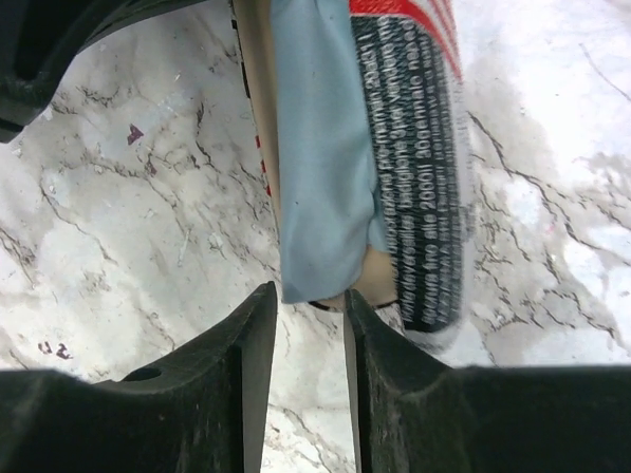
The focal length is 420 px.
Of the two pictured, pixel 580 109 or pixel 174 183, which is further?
pixel 174 183

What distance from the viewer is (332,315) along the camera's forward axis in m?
0.201

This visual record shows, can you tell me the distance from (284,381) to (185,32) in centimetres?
17.2

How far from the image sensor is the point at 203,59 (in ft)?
0.591

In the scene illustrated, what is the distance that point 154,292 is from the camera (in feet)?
0.710

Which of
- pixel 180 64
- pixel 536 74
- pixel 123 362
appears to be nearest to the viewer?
pixel 536 74

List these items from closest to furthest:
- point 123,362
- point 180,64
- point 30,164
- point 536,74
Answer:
point 536,74, point 180,64, point 30,164, point 123,362

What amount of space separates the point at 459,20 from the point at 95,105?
0.537 ft

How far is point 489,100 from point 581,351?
0.119m

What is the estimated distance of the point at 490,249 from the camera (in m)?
0.178

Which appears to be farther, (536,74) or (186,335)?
(186,335)

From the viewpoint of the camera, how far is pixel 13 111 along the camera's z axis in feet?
0.276

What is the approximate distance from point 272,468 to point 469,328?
13.8 cm

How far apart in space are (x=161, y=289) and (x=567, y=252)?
0.632 ft

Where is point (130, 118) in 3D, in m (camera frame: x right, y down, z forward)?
(-0.086, -0.055, 0.194)

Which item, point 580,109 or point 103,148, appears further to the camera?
point 103,148

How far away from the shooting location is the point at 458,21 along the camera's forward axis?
158 millimetres

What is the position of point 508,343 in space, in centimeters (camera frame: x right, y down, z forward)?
(8.9, 5.0, 18.8)

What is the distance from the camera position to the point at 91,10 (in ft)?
0.282

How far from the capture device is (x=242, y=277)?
20.4cm

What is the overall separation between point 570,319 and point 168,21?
0.218m

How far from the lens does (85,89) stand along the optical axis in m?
0.194

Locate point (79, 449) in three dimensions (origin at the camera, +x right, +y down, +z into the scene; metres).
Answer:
(-0.023, 0.021, 0.041)
